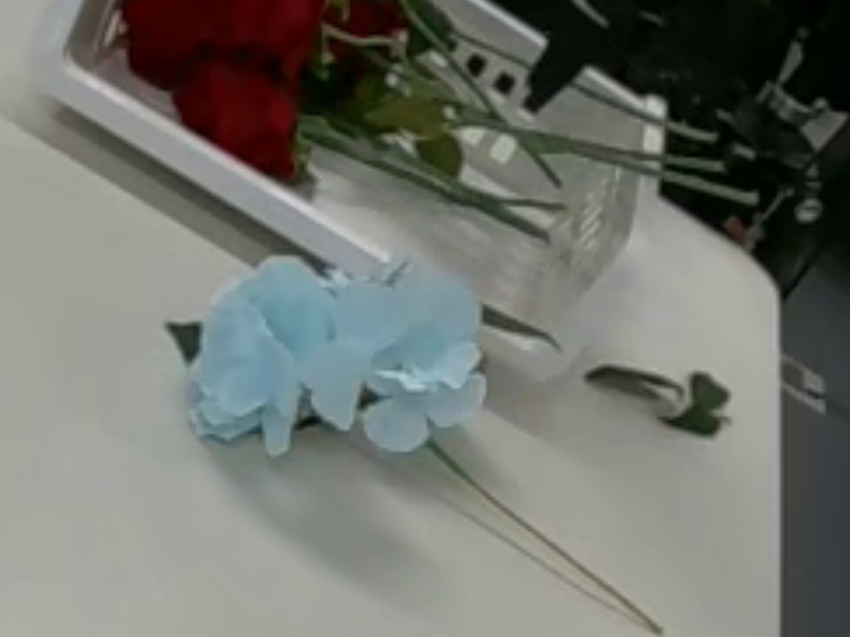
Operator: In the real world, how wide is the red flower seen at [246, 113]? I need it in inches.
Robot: 1.9
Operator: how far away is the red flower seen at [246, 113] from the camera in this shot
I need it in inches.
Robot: 31.6
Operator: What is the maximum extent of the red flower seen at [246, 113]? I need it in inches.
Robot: 3.0
